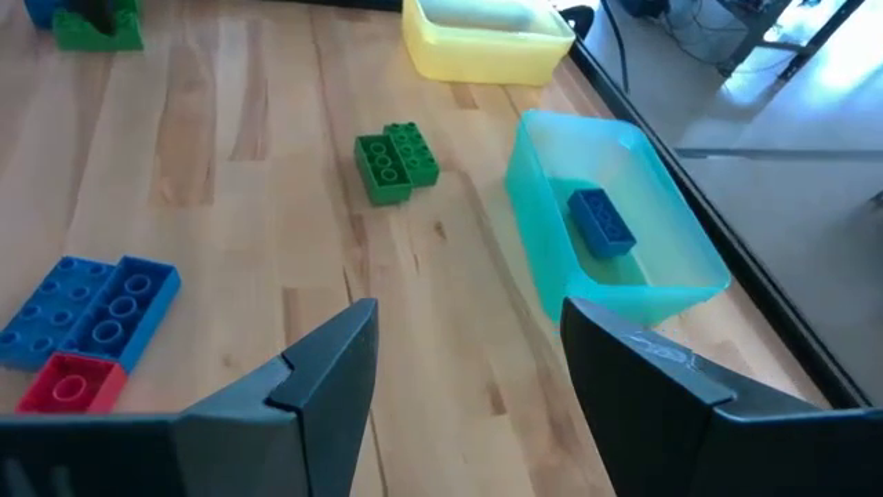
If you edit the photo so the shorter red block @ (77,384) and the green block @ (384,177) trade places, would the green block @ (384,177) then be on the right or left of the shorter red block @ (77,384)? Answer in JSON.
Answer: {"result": "left"}
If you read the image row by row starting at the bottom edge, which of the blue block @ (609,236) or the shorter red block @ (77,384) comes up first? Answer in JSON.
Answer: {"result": "the shorter red block"}
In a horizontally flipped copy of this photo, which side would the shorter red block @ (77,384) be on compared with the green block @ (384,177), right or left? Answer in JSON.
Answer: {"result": "right"}
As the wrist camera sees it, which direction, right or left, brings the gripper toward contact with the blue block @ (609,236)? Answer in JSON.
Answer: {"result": "right"}
